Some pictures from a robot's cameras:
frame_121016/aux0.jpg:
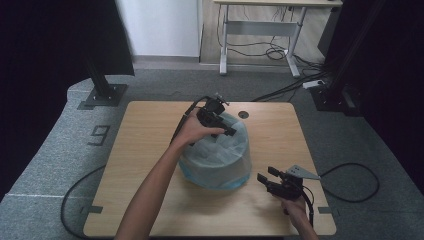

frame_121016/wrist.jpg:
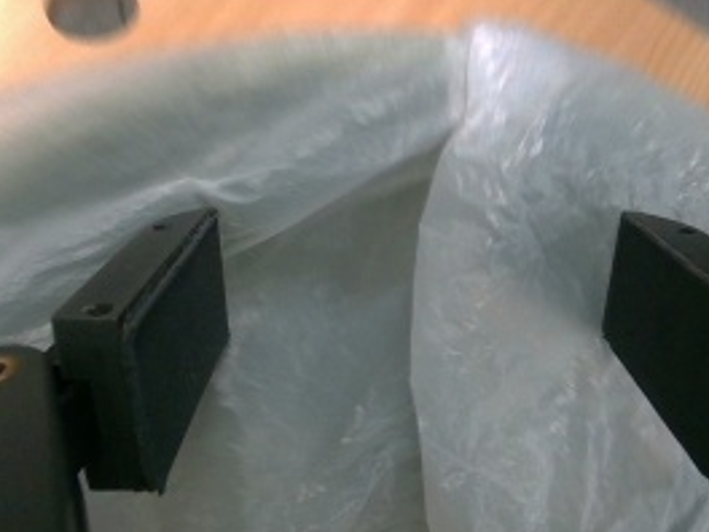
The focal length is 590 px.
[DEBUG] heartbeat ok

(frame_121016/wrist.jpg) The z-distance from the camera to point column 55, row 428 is 0.06 m.
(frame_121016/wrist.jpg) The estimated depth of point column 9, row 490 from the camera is 0.05 m.
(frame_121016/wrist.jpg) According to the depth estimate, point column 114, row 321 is 0.07 m from the camera.
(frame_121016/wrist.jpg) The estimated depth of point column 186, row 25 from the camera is 0.34 m.
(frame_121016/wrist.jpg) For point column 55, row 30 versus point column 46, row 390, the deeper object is point column 55, row 30.
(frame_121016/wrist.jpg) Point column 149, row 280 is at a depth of 0.08 m.
